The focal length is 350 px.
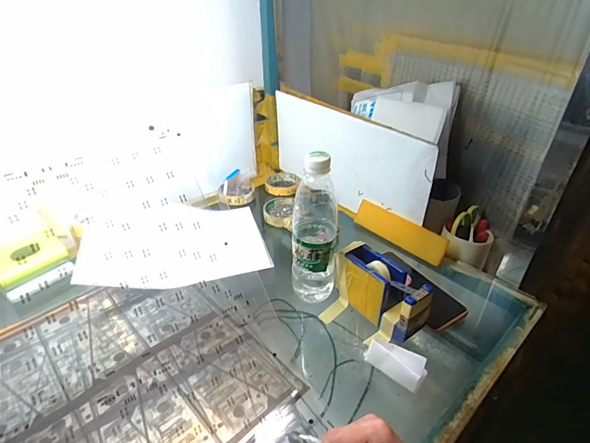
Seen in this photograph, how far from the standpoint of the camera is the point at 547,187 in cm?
47.7

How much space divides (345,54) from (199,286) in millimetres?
637

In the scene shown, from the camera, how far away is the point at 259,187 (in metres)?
0.947

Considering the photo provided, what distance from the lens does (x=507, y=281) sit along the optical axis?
0.569m

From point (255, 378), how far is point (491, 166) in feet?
1.711

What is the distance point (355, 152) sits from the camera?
26.98 inches

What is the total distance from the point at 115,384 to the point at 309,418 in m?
0.236

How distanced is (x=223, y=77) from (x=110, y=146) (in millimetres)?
564

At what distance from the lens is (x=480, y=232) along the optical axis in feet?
2.148

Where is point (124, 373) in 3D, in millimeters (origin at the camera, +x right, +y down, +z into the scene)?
(-212, 188, 435)

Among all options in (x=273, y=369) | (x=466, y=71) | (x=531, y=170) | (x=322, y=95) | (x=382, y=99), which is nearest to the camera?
(x=273, y=369)

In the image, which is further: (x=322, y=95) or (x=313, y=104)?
(x=322, y=95)

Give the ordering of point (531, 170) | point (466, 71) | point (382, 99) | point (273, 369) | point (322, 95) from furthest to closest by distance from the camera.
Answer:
point (322, 95) > point (382, 99) > point (466, 71) > point (531, 170) > point (273, 369)

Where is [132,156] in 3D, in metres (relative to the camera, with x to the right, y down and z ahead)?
(-0.130, -0.052, 0.279)

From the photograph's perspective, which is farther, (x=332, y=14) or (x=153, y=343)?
(x=332, y=14)

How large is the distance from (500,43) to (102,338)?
29.02 inches

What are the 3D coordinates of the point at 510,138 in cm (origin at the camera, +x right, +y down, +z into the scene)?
(35.5, -13.7, 57.8)

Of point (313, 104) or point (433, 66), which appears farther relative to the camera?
point (313, 104)

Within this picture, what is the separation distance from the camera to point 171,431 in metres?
0.375

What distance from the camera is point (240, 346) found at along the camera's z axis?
0.466 meters

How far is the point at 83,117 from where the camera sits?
2.245 feet

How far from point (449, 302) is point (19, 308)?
68.3 centimetres

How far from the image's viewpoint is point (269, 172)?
36.66 inches
